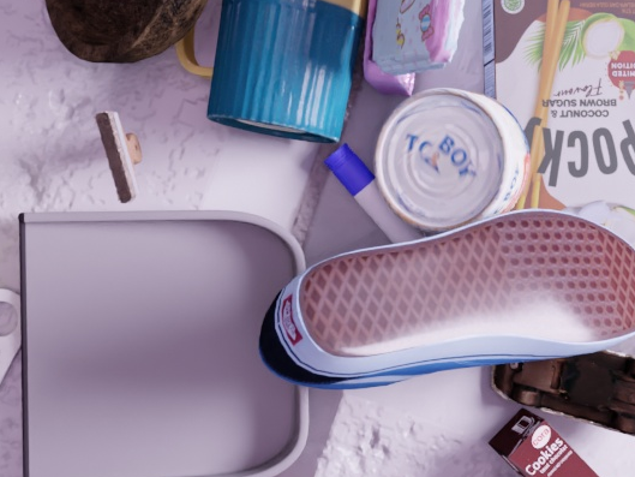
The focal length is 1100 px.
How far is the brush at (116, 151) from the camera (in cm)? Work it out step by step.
Opposite edges: (106, 111), (133, 201)
Physical size across the line of sight ≈ 5.0 cm
Apparent size = √((133 − 106)² + (201 − 111)²) = 94 px
Distance = focal length × physical size ÷ apparent size = 1100 × 5.0 ÷ 94 = 58.5 cm
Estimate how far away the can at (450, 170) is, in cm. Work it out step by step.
Opposite edges: (374, 161), (527, 161)
Physical size across the line of sight ≈ 9.1 cm
Apparent size = 527 − 374 = 153 px
Distance = focal length × physical size ÷ apparent size = 1100 × 9.1 ÷ 153 = 65.4 cm
